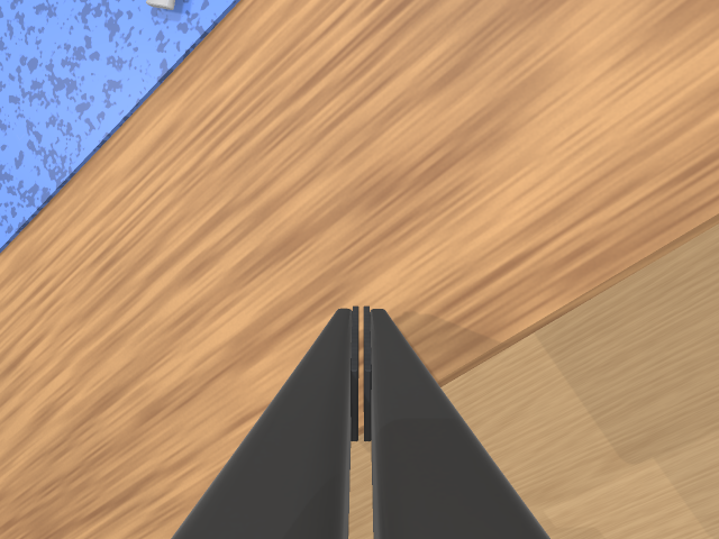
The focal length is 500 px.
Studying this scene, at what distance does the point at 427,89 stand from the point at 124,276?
0.101 m

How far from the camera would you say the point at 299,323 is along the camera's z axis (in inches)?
5.11

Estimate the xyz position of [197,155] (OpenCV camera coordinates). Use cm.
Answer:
(-4.4, -3.1, 13.6)

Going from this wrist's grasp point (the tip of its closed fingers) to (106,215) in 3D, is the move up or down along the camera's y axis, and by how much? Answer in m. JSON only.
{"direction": "up", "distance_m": 0.032}

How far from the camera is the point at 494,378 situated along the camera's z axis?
94.7cm

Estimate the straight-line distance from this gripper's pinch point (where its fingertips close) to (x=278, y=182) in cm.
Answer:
4.5

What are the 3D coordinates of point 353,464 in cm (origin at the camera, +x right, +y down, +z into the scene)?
(-1.3, 41.3, 106.4)

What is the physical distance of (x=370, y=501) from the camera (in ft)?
3.469

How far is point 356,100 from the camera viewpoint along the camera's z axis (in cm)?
12.0

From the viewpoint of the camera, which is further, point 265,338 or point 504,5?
point 265,338

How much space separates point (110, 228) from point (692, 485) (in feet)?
3.341

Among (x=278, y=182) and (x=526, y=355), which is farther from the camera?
(x=526, y=355)

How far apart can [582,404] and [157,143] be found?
0.926m

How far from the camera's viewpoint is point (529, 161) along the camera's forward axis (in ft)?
0.353

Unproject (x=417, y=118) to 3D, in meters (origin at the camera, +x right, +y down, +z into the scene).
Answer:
(0.013, -0.035, 0.115)

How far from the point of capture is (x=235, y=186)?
0.436 feet

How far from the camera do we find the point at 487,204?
0.111 metres

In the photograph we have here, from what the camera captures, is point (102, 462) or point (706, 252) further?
point (706, 252)

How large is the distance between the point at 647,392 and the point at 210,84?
3.078 feet

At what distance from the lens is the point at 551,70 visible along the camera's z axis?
0.105m

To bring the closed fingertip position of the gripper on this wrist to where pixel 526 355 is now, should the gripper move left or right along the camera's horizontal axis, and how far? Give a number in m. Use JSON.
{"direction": "right", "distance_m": 0.306}

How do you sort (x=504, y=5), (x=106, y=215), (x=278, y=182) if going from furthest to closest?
1. (x=106, y=215)
2. (x=278, y=182)
3. (x=504, y=5)

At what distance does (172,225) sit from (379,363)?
3.25 inches

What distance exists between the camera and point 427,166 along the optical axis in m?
0.115

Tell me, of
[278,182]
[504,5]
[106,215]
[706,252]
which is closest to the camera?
[504,5]

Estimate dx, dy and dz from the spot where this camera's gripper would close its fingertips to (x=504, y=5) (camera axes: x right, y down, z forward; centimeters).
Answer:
(3.1, -7.2, -0.9)

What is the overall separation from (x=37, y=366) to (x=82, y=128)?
7.9 centimetres
